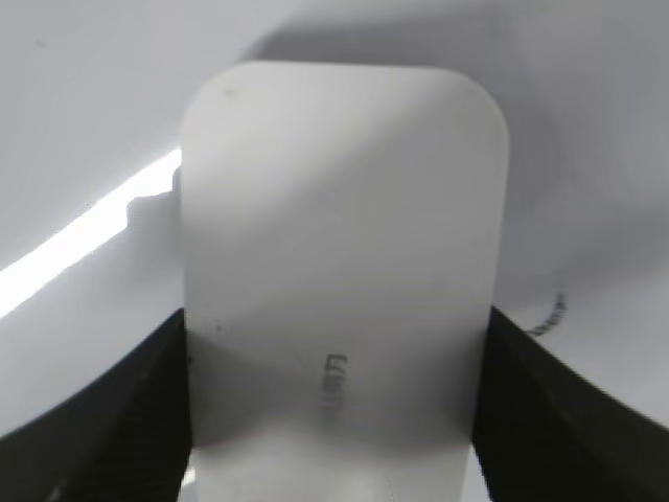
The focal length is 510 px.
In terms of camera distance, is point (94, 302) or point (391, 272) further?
point (94, 302)

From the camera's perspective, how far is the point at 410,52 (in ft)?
0.43

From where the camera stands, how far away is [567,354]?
0.17 meters

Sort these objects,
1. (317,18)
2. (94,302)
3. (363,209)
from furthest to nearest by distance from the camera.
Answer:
(94,302)
(317,18)
(363,209)

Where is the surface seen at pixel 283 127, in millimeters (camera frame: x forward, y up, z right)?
(95, 19, -10)

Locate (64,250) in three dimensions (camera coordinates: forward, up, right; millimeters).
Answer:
(143, -5, -76)

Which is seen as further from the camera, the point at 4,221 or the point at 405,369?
the point at 4,221

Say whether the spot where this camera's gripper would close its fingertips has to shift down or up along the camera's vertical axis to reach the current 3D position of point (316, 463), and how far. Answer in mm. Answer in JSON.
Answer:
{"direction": "down", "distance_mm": 23}

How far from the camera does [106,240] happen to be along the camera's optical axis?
0.14 m

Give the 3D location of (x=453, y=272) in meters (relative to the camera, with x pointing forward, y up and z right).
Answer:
(0.099, -0.008, 0.022)

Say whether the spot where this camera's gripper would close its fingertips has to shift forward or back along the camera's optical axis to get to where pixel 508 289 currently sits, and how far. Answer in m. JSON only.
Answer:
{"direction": "forward", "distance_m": 0.034}

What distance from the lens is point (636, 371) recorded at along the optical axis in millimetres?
169

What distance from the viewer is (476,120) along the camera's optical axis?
95mm

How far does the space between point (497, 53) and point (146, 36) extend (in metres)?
0.09

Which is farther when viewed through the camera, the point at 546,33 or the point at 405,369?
the point at 546,33

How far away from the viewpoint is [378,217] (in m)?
0.10

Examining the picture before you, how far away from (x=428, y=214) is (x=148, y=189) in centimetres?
8.1

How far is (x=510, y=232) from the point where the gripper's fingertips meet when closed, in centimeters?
6.4

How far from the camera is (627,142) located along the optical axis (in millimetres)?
143

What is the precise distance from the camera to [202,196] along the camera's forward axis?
0.317ft

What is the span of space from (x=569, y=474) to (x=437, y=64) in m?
0.10

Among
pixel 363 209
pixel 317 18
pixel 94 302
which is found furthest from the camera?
pixel 94 302

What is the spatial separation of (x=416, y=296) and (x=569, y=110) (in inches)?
2.98

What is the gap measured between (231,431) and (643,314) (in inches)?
5.14

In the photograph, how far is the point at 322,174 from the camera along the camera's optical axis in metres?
0.10

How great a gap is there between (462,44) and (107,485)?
120mm

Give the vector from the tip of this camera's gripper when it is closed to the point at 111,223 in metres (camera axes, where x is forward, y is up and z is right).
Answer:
(0.020, 0.028, -0.061)
